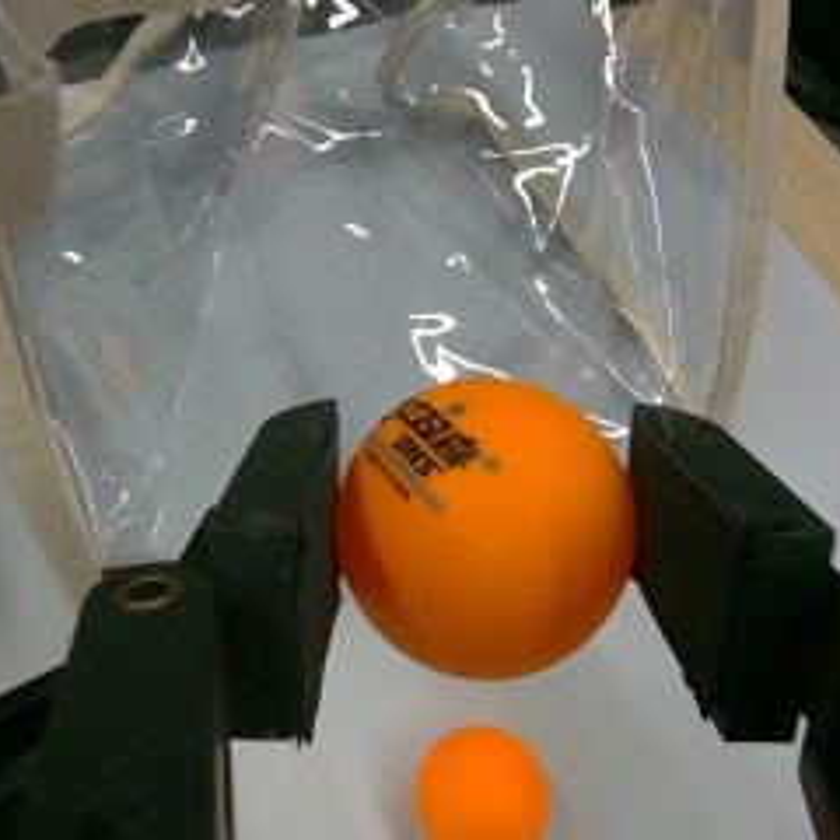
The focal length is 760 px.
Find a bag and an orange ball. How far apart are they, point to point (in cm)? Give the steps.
Bag: at (292, 201), depth ≈ 35.4 cm
Orange ball: at (481, 505), depth ≈ 7.1 cm
Difference across the image ≈ 12.8 cm
Depth difference = 35.4 - 7.1 = 28.3 cm
Distance = √(difference across the image² + depth difference²) = √(12.8² + 28.3²) = 31.1 cm
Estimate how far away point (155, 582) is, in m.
0.069
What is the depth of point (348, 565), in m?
0.084
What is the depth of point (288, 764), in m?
0.242
